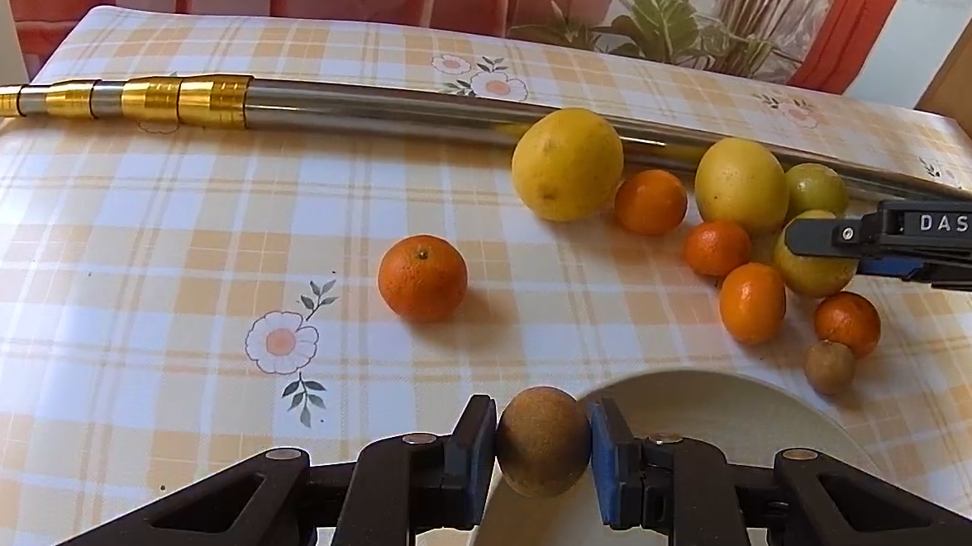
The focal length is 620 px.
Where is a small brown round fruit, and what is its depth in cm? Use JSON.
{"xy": [543, 438], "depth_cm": 13.5}
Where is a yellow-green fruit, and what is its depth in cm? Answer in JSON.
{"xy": [740, 178], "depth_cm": 32.1}
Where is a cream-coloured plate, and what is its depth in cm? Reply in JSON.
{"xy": [539, 543], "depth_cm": 19.9}
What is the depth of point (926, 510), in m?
0.071
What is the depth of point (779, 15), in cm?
72.2
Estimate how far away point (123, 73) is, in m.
0.323
